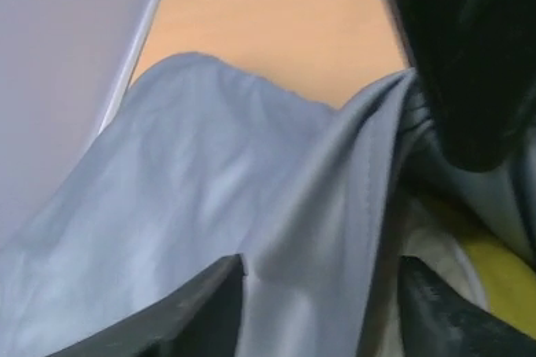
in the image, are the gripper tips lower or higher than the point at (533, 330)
higher

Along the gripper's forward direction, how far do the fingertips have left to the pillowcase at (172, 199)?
186 mm

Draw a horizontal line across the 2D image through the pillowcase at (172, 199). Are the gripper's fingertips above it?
no

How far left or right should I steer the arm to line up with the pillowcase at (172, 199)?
left: 124 mm

